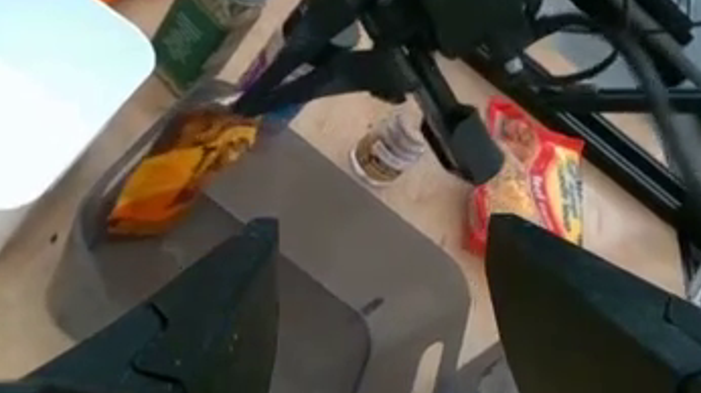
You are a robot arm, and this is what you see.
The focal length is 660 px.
Input: Do I correct left or right to get aligned with the green-lidded jar?
Output: Left
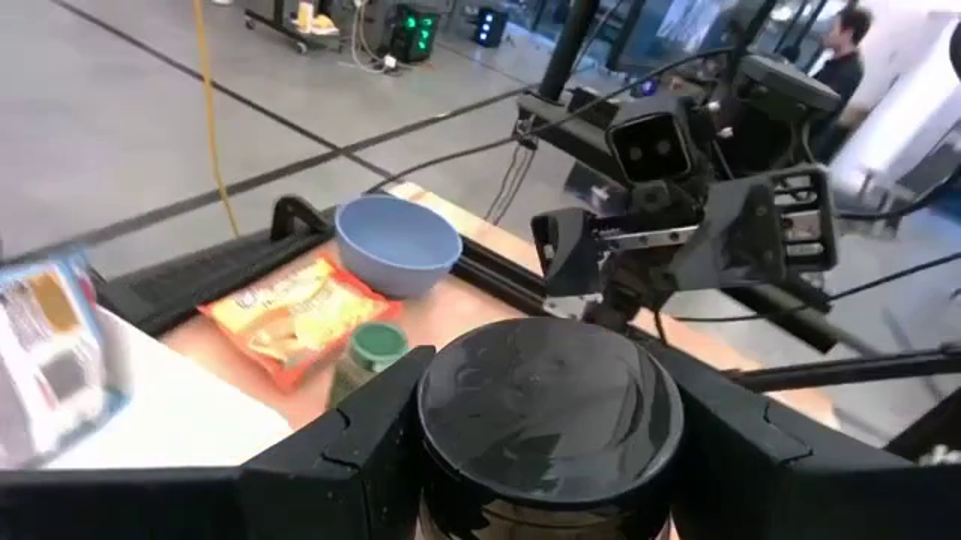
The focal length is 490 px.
Input: Do I correct left or right to get aligned with the green-capped container located at <376, 348>?
Output: Left
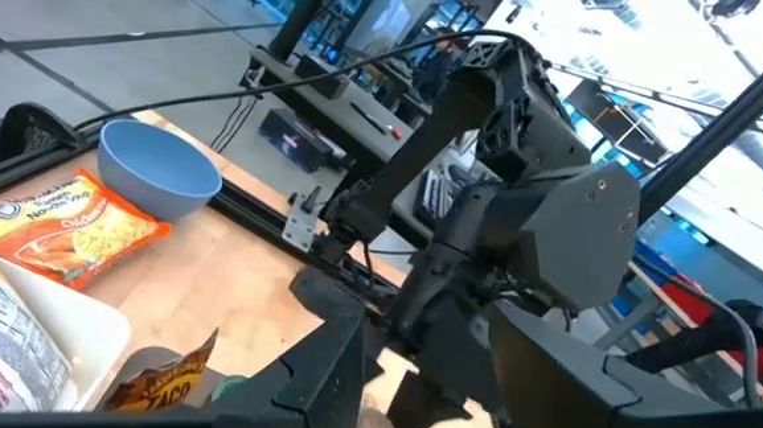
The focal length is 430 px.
Input: Do I correct left or right to get aligned with the brown taco packet located at <158, 385>?
Output: Left
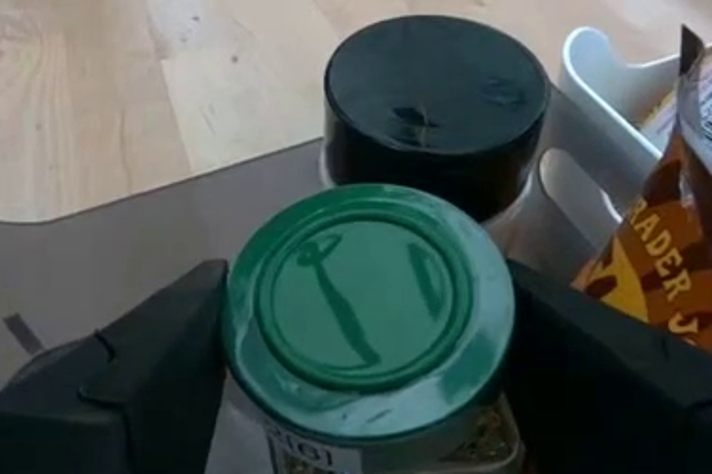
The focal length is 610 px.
Input: Do I correct left or right to get aligned with the black shaker lid?
Output: Right
